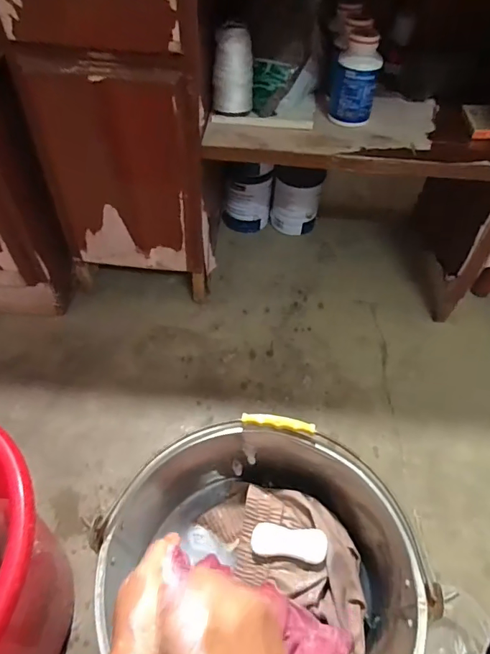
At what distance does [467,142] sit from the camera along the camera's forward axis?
769 millimetres

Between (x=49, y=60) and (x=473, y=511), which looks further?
(x=473, y=511)

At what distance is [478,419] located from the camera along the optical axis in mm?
913

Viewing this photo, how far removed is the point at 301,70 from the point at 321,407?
631 mm

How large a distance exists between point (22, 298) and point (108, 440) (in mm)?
381

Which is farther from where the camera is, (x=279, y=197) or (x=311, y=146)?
(x=279, y=197)

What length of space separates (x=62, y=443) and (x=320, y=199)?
886mm

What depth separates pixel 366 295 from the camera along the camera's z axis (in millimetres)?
1086

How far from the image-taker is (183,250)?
2.993 feet

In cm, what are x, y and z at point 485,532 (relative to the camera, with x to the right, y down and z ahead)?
(40.9, 35.0, 76.0)

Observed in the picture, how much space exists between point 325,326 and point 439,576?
0.53 m

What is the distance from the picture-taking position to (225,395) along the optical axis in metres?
0.92

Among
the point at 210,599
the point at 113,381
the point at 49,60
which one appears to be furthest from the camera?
the point at 113,381

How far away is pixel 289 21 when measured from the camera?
2.505 feet

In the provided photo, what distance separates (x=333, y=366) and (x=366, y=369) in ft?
0.23

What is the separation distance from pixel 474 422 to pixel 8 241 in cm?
98.1

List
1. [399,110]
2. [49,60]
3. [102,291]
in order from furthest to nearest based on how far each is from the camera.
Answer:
[102,291]
[399,110]
[49,60]

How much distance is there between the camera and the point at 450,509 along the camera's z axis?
2.565ft

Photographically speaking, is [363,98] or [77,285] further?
[77,285]

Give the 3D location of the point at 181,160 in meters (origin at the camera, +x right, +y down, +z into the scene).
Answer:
(-0.107, -0.281, 0.755)

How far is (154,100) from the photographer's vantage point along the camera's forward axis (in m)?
0.69

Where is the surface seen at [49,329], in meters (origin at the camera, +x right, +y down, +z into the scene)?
(-0.437, 0.006, 1.003)

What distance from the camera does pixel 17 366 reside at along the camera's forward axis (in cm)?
98.1
